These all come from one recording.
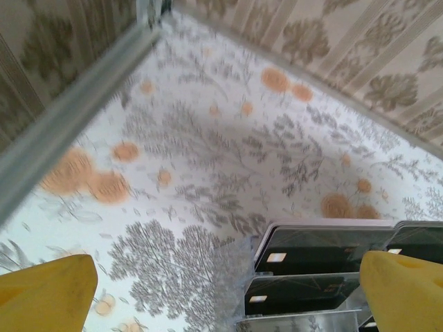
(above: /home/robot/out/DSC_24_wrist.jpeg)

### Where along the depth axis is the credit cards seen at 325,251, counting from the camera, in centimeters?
17.4

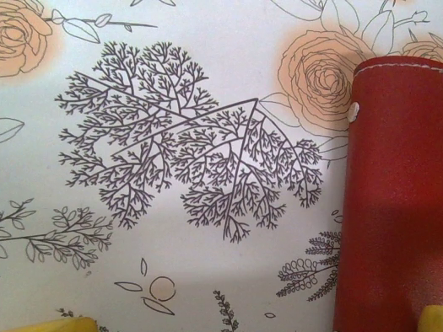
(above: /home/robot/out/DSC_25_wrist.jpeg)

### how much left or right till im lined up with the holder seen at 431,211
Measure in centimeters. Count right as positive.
5.3

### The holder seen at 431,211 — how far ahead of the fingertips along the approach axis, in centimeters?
1.8

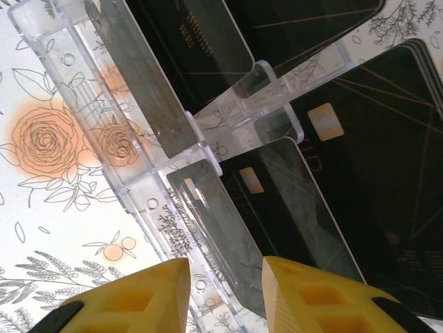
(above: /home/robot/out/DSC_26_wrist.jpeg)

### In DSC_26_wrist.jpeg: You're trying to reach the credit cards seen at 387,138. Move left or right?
right

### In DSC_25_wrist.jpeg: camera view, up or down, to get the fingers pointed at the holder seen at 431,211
up

